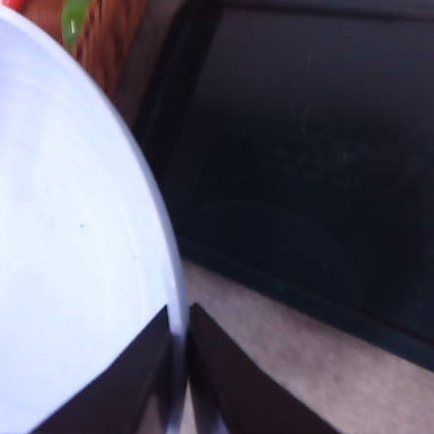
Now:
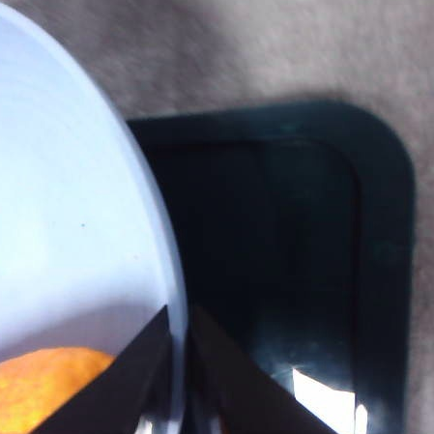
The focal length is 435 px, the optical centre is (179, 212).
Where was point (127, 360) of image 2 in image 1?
on the gripper
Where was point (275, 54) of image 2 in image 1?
out of view
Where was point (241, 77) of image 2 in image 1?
out of view
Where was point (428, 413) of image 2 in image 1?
out of view
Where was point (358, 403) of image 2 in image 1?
out of view
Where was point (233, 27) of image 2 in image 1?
out of view
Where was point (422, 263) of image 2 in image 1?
out of view
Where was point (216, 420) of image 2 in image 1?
on the gripper
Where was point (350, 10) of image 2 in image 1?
out of view
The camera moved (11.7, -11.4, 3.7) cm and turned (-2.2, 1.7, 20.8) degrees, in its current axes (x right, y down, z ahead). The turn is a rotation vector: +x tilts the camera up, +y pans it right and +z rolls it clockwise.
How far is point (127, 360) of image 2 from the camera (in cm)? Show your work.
Match in image 1: it moves with the camera, so can't triangulate
Depth by eye ~ 8.8 cm
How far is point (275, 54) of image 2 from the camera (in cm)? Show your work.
Match in image 1: out of view, so can't triangulate
Depth by eye ~ 13.2 cm
